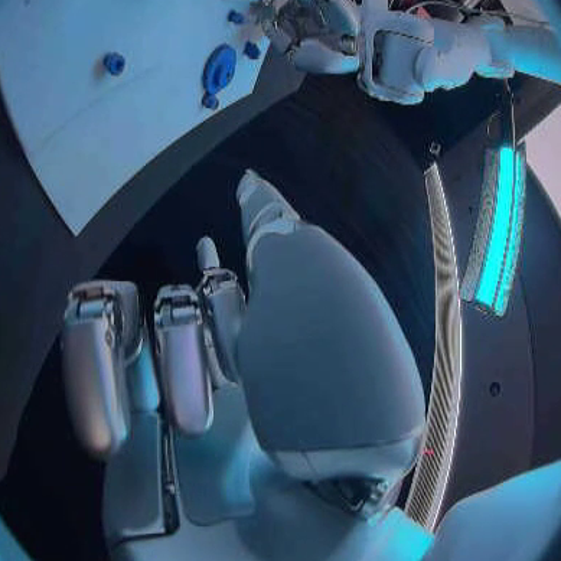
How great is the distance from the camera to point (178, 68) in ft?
0.46

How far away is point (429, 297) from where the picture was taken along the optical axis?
127.5 centimetres

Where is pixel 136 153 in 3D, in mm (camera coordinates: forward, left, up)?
(171, 171, 120)

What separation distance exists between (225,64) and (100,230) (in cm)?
24.6

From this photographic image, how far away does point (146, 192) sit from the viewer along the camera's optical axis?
24.6 centimetres

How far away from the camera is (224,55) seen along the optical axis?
176 millimetres

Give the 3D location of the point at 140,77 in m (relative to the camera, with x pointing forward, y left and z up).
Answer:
(0.108, 0.126, 0.149)

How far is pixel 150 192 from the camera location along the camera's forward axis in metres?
0.26

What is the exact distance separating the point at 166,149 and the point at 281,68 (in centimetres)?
36.2

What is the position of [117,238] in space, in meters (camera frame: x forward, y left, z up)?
(0.235, 0.255, 0.050)

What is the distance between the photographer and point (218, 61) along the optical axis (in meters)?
0.18

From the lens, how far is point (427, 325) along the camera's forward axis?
3.882 feet

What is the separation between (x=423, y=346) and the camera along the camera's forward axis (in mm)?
1103

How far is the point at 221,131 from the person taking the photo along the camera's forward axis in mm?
353
